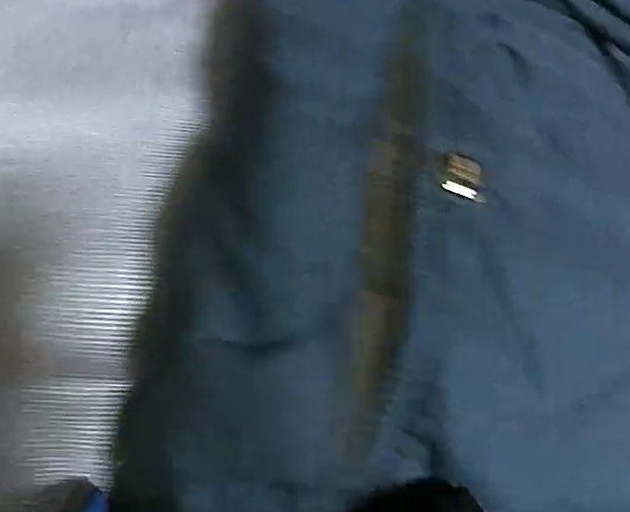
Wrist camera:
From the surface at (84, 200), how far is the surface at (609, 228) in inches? 6.8 inches
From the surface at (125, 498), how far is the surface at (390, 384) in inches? 2.6 inches
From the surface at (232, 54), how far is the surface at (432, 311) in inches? 4.0 inches
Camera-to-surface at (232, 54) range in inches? 6.4 inches
